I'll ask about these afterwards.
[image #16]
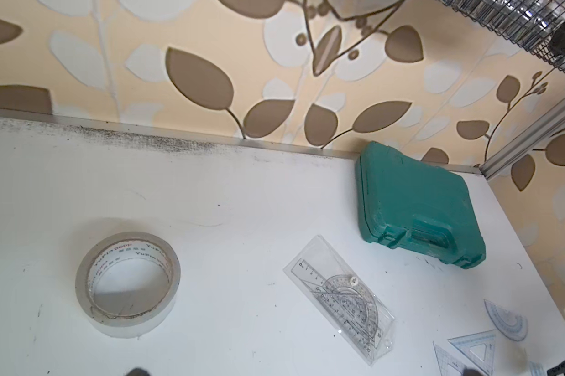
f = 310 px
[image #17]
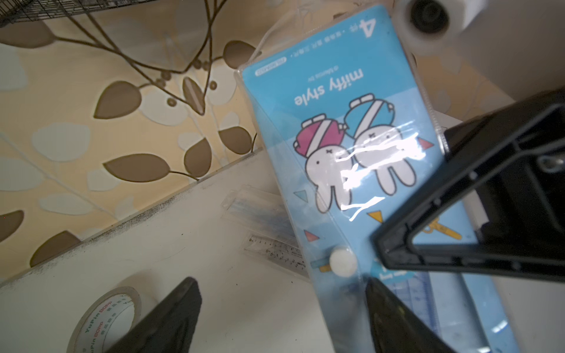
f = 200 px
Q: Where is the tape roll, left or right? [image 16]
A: left
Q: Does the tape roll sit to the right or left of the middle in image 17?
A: left
